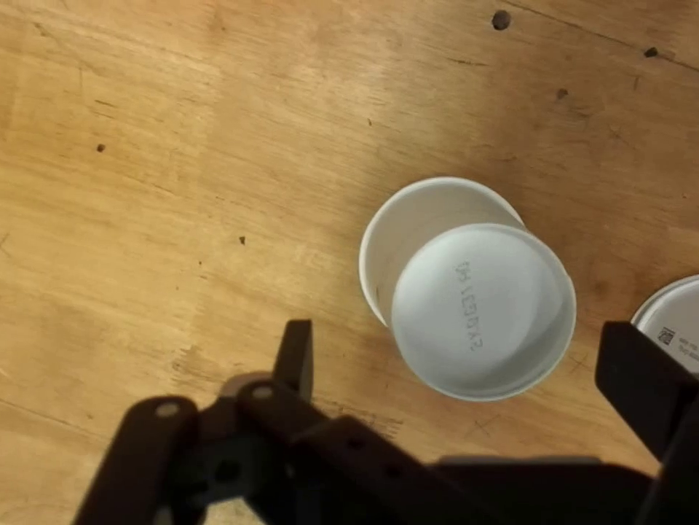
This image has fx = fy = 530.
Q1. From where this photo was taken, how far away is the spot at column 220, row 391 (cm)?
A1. 31.3

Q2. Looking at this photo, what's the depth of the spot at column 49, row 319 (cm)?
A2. 31.5

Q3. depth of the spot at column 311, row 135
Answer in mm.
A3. 289

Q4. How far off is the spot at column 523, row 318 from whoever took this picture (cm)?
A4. 18.9

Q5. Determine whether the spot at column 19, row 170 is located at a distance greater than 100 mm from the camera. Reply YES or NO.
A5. YES

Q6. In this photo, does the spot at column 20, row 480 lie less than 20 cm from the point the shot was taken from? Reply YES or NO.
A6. NO

